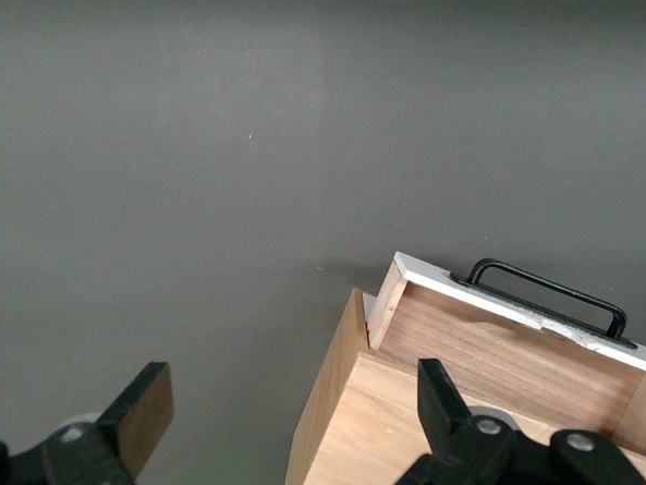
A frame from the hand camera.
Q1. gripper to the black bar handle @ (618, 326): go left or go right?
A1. I'm going with right.

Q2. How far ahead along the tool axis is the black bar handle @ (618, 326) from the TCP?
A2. 270 mm or so.

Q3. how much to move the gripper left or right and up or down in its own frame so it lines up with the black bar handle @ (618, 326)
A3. Move the gripper 320 mm right and 65 mm down.

